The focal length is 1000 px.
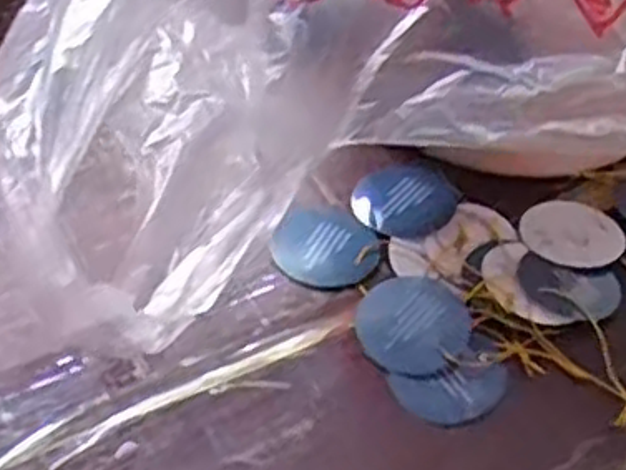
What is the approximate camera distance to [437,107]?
32.9 cm

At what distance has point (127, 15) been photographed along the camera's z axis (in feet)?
0.898

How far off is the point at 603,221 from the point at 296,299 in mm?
166

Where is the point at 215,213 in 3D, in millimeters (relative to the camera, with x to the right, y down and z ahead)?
(-31, -7, 319)

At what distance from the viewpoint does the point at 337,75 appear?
329 millimetres

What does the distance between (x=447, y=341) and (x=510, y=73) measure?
15.5 centimetres

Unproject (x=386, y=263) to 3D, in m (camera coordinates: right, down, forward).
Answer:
(0.036, 0.014, 0.487)

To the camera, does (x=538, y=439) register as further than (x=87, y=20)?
Yes

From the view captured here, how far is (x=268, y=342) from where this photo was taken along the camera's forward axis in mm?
455

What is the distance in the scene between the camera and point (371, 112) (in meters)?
0.326

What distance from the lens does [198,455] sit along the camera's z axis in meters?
0.414

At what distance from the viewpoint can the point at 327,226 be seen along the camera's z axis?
1.656 ft

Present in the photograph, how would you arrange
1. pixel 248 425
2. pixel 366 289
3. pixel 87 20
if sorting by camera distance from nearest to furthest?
1. pixel 87 20
2. pixel 248 425
3. pixel 366 289

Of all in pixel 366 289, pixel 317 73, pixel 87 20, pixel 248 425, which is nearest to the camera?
pixel 87 20

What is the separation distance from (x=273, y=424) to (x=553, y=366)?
13.1 cm

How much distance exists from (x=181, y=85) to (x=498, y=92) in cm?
10.9

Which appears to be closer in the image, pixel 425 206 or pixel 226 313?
pixel 226 313

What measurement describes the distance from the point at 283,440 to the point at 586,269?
177 mm

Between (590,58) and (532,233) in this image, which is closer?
(590,58)

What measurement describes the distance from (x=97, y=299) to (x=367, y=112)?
126mm

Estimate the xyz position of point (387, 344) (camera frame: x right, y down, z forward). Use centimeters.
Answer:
(3.4, 5.0, 45.7)

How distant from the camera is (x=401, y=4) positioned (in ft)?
1.123

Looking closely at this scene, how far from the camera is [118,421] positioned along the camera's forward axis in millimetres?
424
